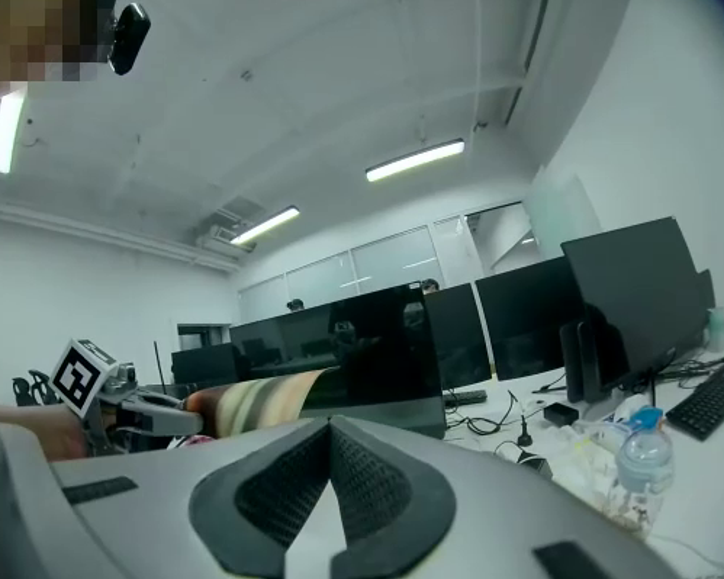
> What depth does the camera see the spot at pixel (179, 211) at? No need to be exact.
2.7 m
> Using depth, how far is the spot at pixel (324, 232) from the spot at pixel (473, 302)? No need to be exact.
3.0 m
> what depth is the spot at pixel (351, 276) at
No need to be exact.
3.2 m
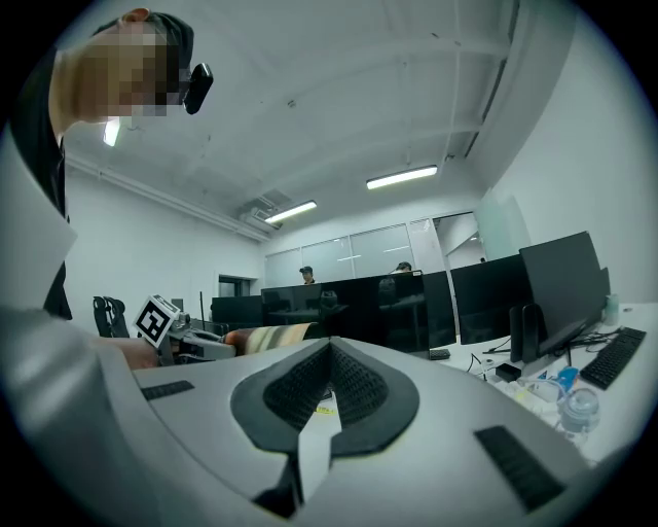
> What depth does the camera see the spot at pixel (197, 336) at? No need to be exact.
0.2 m
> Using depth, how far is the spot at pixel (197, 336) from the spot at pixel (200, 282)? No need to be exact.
3.4 m
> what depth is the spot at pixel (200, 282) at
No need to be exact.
2.6 m
